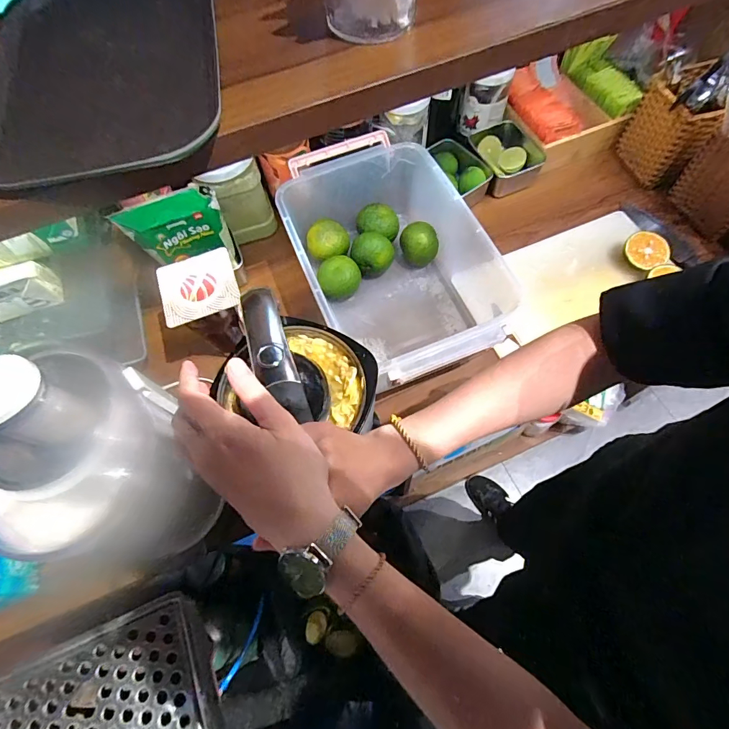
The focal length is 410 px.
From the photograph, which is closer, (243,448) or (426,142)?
(243,448)

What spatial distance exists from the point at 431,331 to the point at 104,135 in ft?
1.596

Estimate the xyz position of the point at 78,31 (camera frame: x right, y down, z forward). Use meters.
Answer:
(-0.326, -0.379, 0.465)

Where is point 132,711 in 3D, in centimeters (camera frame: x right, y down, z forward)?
(-17.0, 25.5, 30.0)

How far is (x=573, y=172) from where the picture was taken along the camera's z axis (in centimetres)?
77.8

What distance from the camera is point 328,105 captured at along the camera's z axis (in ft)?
1.412

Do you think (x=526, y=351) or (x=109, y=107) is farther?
(x=109, y=107)

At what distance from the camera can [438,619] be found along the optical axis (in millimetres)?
251

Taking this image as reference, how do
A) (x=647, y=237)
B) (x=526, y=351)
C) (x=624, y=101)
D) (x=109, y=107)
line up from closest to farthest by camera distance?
1. (x=526, y=351)
2. (x=109, y=107)
3. (x=647, y=237)
4. (x=624, y=101)

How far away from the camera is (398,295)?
2.311 feet

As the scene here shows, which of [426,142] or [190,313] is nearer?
[190,313]

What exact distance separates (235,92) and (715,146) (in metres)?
0.721

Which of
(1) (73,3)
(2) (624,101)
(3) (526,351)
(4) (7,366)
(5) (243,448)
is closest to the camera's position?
(5) (243,448)

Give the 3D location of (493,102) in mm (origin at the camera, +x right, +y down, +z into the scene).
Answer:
(237, -479, 748)

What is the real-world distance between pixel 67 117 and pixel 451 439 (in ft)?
1.631

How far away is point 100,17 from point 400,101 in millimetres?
362

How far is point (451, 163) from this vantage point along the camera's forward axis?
777 mm

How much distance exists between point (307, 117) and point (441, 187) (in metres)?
0.288

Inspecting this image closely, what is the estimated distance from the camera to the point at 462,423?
33.9cm

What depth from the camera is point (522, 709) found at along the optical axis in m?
0.239

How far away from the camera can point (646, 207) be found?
74.4cm

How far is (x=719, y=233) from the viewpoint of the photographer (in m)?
0.681

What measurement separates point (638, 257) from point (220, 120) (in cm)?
64.4
